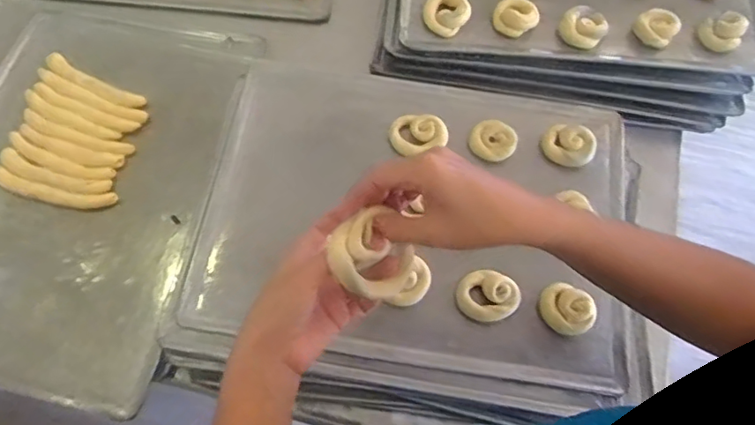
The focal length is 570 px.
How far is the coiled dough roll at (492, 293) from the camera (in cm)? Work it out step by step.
Edges: (454, 296), (521, 296)
Real span ≈ 6.9 cm
Span in pixels = 521 − 454 = 67 px
Distance = focal length × real span ÷ span in pixels = 570 × 6.9 ÷ 67 = 58.7 cm
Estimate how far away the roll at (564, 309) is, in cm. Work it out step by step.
Edges: (538, 309), (597, 309)
Real span ≈ 6.0 cm
Span in pixels = 597 − 538 = 59 px
Distance = focal length × real span ÷ span in pixels = 570 × 6.0 ÷ 59 = 58.0 cm
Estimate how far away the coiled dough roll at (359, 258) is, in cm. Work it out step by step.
Edges: (371, 206), (371, 300)
Real span ≈ 7.2 cm
Span in pixels = 300 − 206 = 94 px
Distance = focal length × real span ÷ span in pixels = 570 × 7.2 ÷ 94 = 43.7 cm
